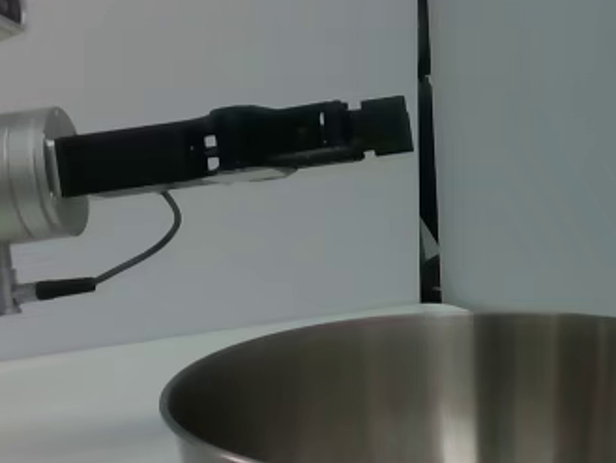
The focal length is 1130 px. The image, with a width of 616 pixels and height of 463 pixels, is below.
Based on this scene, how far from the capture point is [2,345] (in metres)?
0.87

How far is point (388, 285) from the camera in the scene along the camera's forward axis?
1.00 m

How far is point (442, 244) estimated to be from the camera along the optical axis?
1023 mm

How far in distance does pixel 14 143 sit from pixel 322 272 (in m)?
0.48

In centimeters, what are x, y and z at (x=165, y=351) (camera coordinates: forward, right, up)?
(88.2, -10.9, -9.2)

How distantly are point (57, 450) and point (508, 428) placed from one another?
0.27 metres

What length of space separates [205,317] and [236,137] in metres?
0.43

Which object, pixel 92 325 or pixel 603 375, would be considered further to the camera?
pixel 92 325

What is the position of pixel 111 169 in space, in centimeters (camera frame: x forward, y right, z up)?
(52.3, -8.9, 2.8)

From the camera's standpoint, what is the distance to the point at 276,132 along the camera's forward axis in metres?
0.52

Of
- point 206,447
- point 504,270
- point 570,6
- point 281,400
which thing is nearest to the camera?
point 206,447

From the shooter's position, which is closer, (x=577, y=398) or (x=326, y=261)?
(x=577, y=398)

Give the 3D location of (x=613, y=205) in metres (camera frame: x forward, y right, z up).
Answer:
(0.793, 0.217, 0.019)

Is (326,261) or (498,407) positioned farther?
(326,261)

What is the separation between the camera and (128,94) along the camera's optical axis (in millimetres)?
880

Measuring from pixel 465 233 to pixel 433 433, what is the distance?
0.49 meters

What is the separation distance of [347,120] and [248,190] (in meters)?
0.42

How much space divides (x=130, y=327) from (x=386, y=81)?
29.8 centimetres

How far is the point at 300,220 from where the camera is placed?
95.6 cm

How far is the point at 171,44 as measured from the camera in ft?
2.91

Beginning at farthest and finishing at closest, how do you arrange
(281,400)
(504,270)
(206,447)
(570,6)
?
(504,270)
(570,6)
(281,400)
(206,447)

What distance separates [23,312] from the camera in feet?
2.86

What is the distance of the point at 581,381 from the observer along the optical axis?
0.48 m
